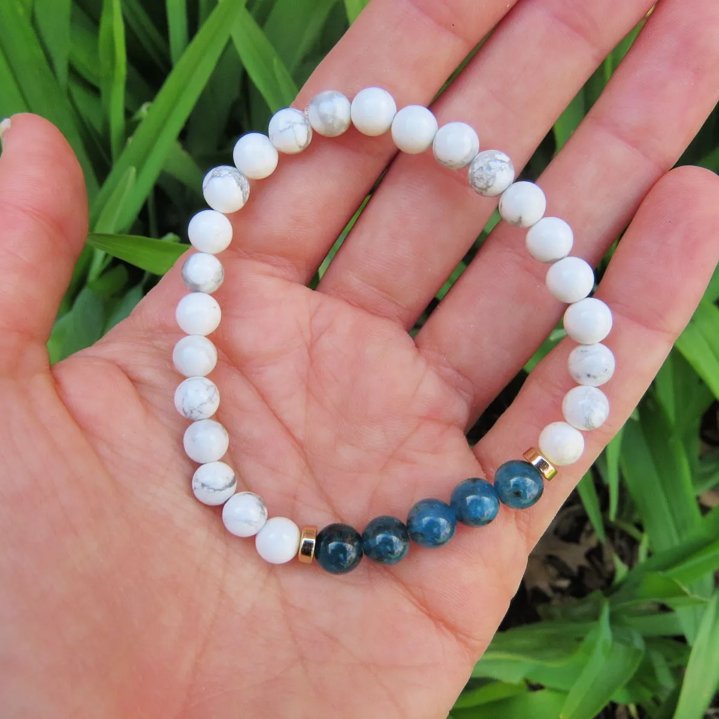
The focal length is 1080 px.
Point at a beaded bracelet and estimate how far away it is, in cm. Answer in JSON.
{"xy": [208, 313], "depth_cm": 15.2}
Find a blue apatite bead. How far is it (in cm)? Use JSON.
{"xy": [474, 502], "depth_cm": 14.7}
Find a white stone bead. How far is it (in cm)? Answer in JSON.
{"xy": [570, 280], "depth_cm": 15.3}
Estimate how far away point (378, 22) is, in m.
0.158
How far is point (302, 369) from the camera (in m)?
0.155
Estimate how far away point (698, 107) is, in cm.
15.6
